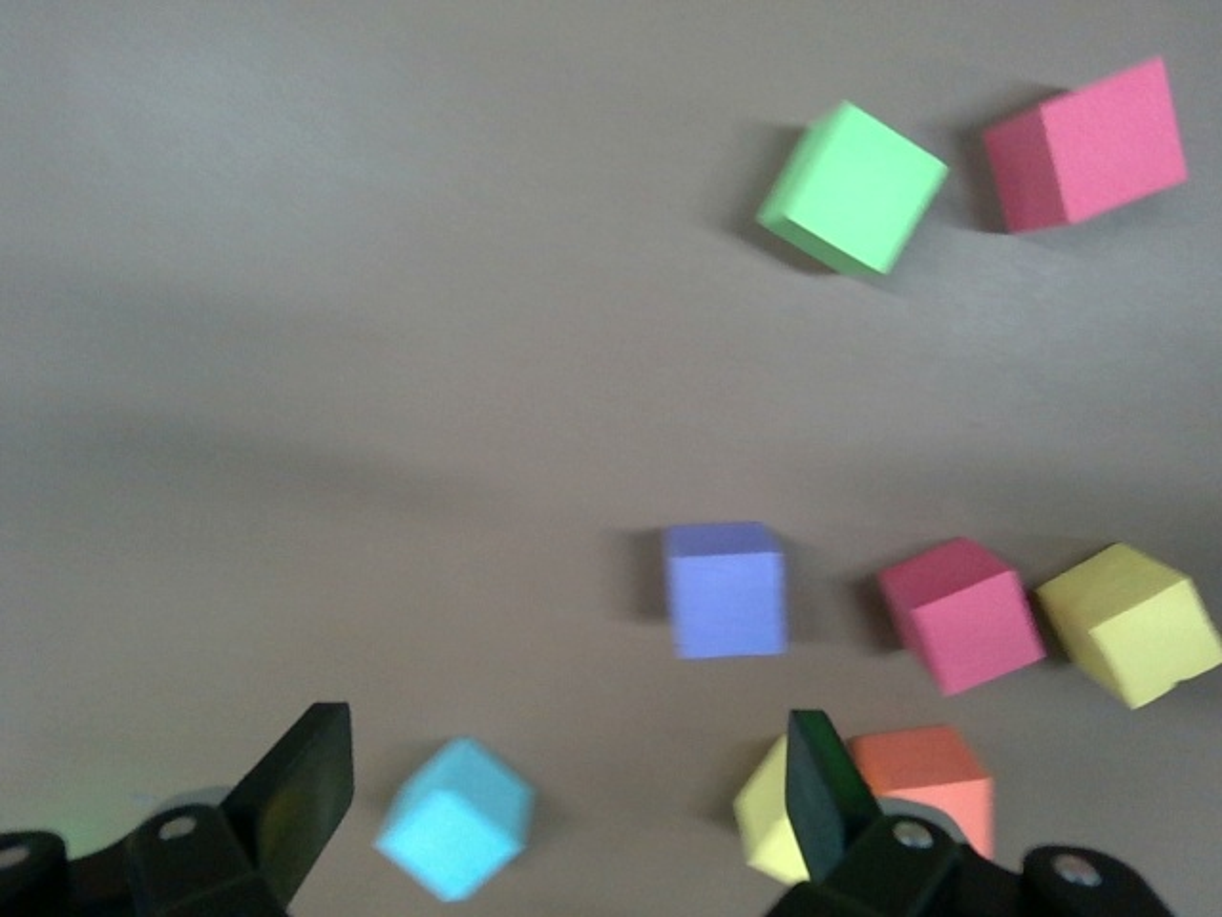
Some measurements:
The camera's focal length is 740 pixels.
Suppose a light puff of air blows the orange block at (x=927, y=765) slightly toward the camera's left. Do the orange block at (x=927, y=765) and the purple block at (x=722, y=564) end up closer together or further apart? closer together
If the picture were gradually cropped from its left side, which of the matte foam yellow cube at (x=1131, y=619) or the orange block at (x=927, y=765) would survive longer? the matte foam yellow cube
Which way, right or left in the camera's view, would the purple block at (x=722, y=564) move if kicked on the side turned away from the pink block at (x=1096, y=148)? right
